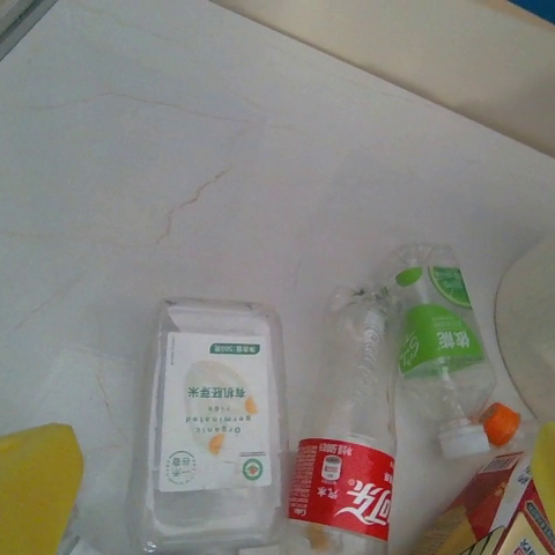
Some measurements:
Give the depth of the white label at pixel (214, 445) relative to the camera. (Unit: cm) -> 24.9 cm
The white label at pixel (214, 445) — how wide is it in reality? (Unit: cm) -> 5.9 cm
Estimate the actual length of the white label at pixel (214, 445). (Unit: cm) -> 8.4 cm
